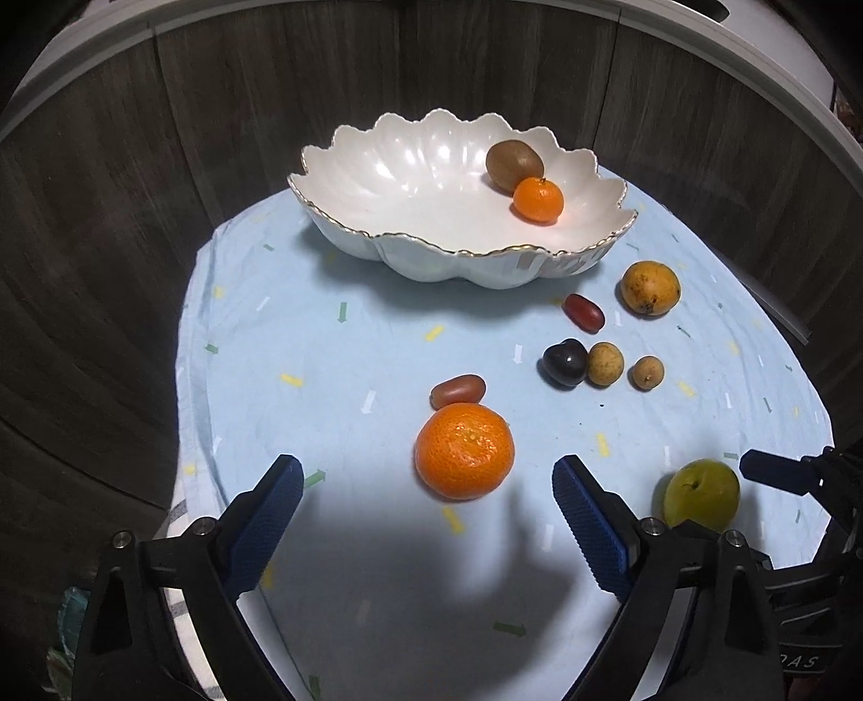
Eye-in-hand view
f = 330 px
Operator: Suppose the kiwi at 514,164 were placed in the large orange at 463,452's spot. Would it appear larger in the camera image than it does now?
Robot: yes
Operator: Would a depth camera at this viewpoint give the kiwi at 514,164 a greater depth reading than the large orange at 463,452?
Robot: yes
